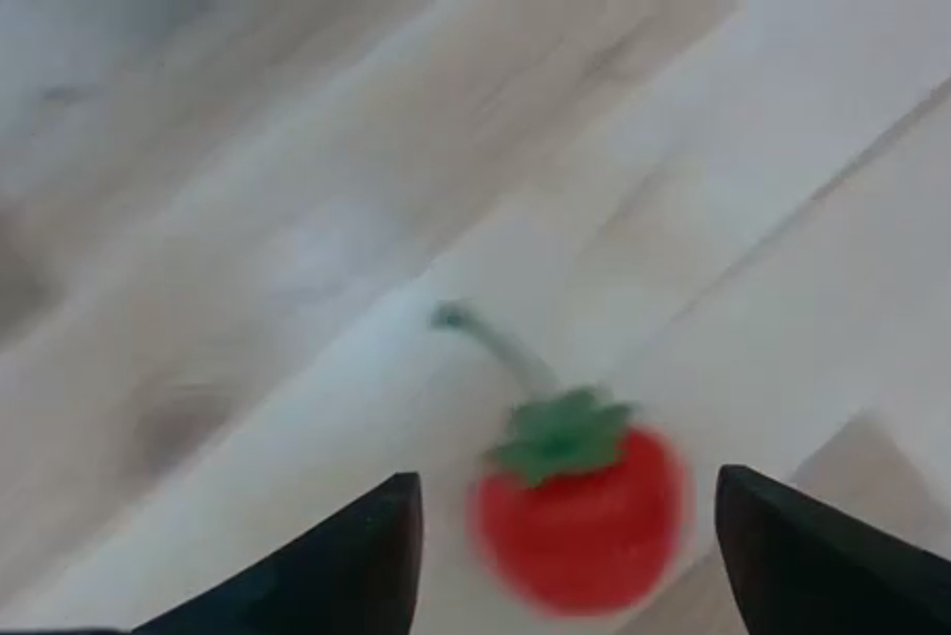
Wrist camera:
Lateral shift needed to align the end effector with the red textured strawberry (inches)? 0.1 in right, roughly.
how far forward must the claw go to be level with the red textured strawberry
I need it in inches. Approx. 0.2 in.
